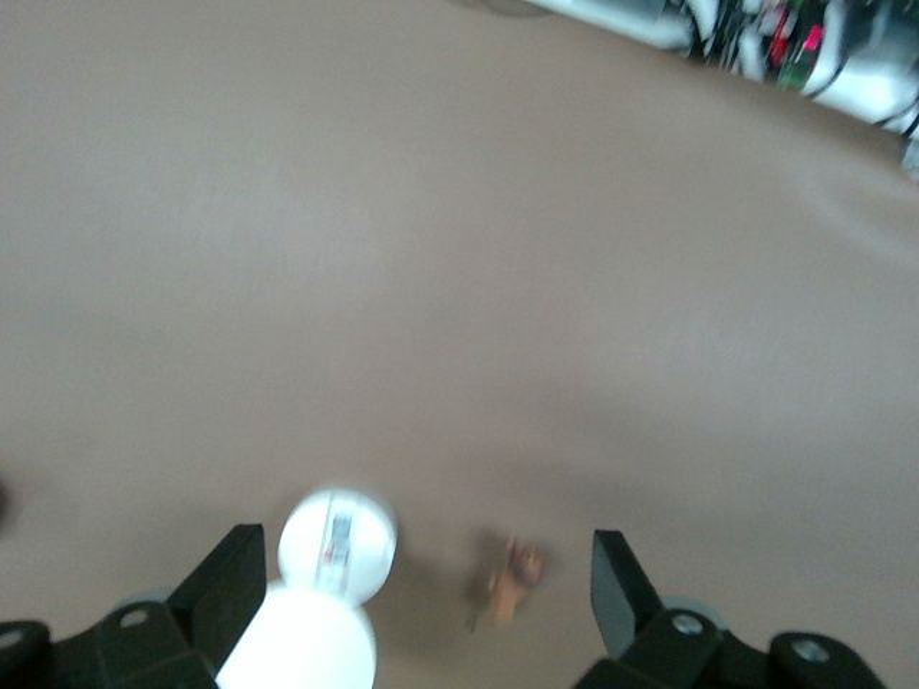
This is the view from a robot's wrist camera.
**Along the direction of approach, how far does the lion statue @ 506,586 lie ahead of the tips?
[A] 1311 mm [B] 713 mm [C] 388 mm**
[C]

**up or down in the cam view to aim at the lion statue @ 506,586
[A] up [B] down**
[B]

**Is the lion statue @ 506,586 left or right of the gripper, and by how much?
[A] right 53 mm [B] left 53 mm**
[A]

